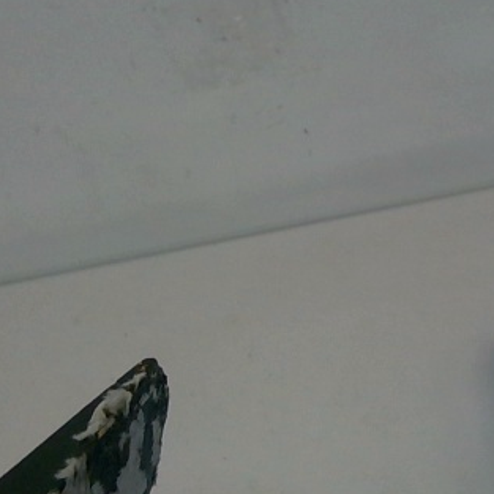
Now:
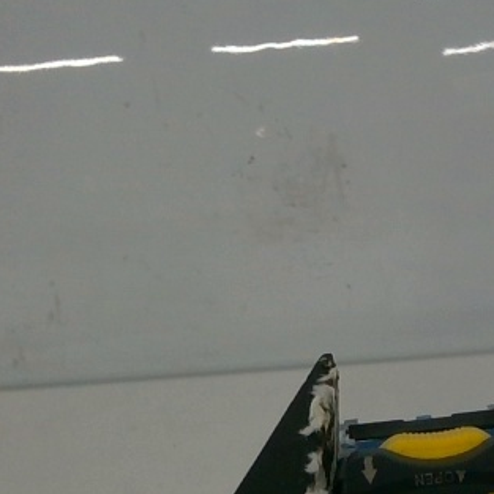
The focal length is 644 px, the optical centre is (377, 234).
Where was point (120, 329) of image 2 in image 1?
[52, 214]
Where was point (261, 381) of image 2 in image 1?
[220, 253]
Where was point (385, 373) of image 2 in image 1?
[361, 227]
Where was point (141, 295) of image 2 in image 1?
[66, 173]
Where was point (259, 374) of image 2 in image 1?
[217, 246]
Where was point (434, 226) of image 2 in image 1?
[399, 46]
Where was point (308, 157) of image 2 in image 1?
out of view
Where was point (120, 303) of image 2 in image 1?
[45, 185]
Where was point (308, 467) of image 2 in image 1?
on the gripper
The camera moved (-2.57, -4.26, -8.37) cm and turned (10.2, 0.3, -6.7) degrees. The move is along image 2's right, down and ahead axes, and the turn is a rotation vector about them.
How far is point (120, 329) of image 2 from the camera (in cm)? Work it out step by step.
Match in image 1: (52, 214)
Lens distortion: small
With the camera's turn undone = (52, 214) rotated by (-10.2, -0.3, 6.7) degrees = (44, 291)
Disparity in x = 44 - 120 = -76 px
Pixels from centre = 44 - 377 = -333 px
Depth = (focal length * move right - pixels from centre * move ahead) / disparity = (644 * (-2.57) - (-333) * (-8.37)) / (-76) = (-1655.08 - 2787.21) / (-76) = -4442.29 / (-76) = 58.5 cm
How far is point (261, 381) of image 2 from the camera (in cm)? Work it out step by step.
Match in image 1: (220, 253)
Lens distortion: small
With the camera's turn undone = (220, 253) rotated by (-10.2, -0.3, 6.7) degrees = (205, 350)
Disparity in x = 205 - 261 = -56 px
Pixels from centre = 205 - 377 = -172 px
Depth = (focal length * move right - pixels from centre * move ahead) / disparity = (644 * (-2.57) - (-172) * (-8.37)) / (-56) = (-1655.08 - 1439.64) / (-56) = -3094.72 / (-56) = 55.3 cm
